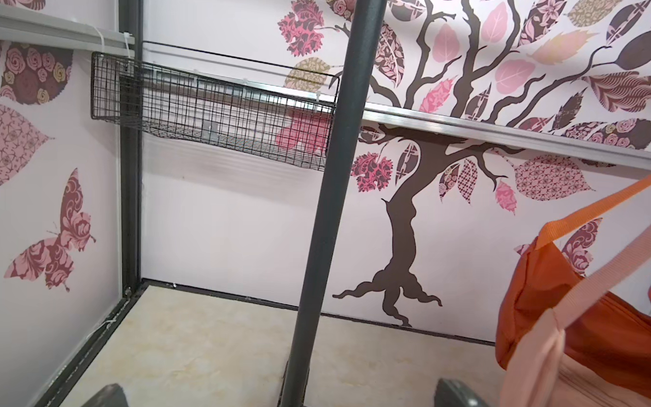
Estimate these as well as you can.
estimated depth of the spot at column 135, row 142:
571 millimeters
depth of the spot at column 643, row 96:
703 millimeters
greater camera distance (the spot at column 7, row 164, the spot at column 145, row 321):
the spot at column 145, row 321
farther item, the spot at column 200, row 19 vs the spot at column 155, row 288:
the spot at column 155, row 288
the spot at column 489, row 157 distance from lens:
714 millimeters
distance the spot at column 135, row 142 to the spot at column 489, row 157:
696 millimeters
